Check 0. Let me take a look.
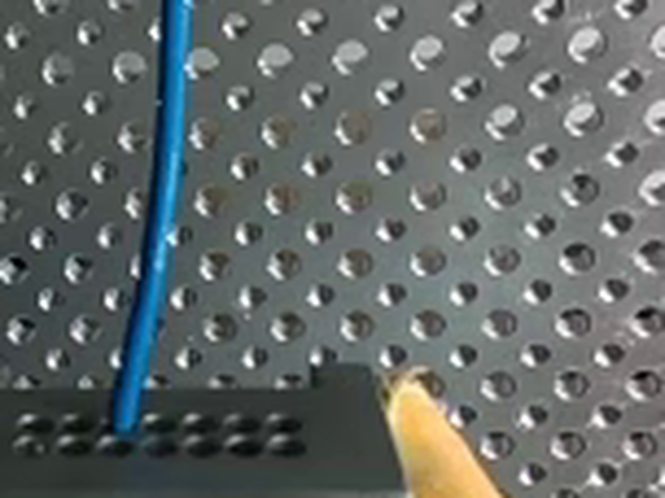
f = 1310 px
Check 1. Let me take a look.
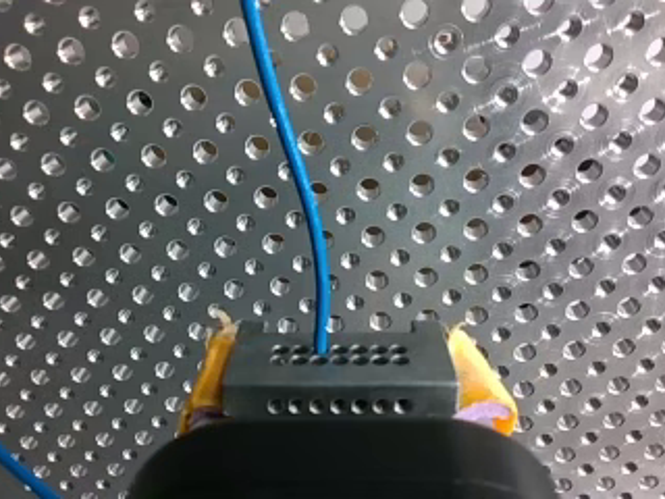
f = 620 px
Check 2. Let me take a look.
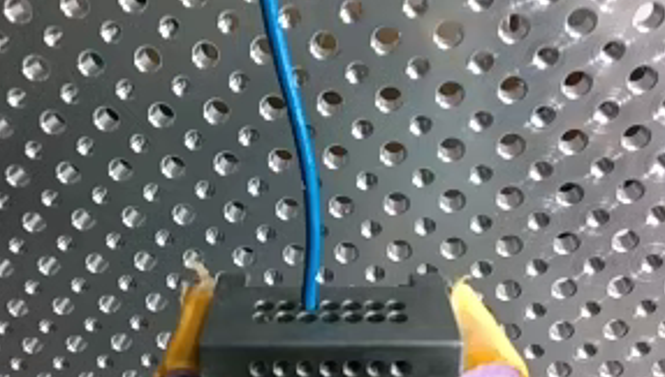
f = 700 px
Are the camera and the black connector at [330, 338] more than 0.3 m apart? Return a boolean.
False
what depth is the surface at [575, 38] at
0.22 m.
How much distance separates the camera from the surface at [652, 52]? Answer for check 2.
0.22 m.
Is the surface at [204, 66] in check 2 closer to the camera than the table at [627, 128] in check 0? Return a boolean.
True
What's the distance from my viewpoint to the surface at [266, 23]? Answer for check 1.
0.21 m.
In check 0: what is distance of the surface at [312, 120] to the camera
0.36 m.
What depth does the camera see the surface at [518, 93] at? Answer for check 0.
0.36 m.
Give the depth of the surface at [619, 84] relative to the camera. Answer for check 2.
0.23 m.
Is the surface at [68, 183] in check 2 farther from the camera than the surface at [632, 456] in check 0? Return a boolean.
False
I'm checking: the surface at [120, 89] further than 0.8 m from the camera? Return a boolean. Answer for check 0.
False
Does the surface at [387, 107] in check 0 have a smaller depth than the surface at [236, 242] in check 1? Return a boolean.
False
